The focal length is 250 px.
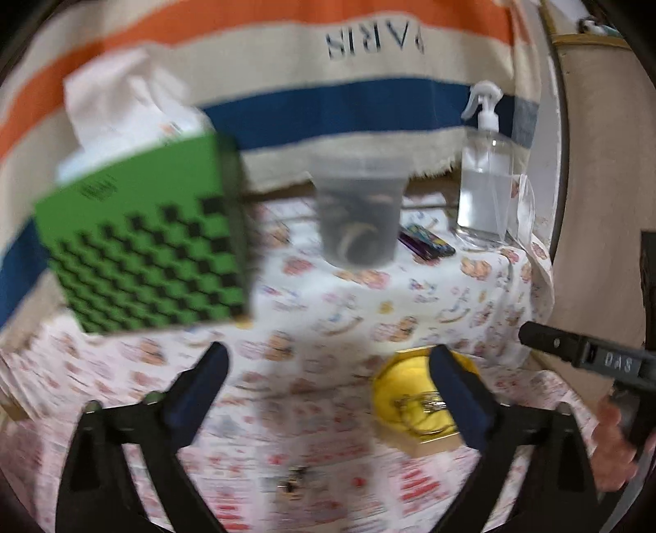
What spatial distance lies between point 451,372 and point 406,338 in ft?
0.638

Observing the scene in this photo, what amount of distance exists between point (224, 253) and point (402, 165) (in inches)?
6.32

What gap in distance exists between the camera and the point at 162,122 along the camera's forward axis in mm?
132

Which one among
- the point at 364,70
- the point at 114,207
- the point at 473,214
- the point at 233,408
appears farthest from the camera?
the point at 473,214

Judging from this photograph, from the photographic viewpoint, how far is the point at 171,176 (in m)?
0.120

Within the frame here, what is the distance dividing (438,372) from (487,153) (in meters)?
0.276

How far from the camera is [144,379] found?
20.8cm

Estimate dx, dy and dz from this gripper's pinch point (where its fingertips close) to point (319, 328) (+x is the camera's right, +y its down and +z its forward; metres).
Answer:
(-0.006, 0.016, 0.099)

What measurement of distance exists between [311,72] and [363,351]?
1.002 ft

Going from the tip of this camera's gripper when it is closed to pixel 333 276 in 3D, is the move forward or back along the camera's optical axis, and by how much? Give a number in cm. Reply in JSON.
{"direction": "forward", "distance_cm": 9.2}

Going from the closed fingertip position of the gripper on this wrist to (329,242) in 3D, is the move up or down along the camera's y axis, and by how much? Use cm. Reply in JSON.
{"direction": "up", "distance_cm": 6.4}

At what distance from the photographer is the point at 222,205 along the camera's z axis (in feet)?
0.454

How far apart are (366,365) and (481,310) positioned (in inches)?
6.33

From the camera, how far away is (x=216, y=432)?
21.8cm

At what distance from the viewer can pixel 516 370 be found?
0.259 meters

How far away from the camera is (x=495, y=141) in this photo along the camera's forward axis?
0.707ft

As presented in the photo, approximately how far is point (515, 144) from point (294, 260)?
310mm

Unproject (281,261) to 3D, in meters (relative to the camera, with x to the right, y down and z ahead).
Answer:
(-0.046, -0.012, 0.253)

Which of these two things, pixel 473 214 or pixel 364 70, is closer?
pixel 364 70

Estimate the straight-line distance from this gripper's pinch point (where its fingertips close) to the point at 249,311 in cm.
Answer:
9.7

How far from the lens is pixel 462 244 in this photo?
273 mm

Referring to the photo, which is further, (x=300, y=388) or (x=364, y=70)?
(x=300, y=388)

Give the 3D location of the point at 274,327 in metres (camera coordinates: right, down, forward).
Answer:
(-0.046, 0.047, 0.216)

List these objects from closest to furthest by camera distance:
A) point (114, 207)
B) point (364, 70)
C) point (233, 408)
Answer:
point (114, 207)
point (364, 70)
point (233, 408)

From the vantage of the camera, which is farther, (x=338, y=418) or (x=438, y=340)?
(x=438, y=340)

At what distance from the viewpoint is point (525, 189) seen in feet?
0.799

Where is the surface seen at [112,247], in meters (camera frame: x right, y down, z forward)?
(-0.146, -0.018, 0.126)
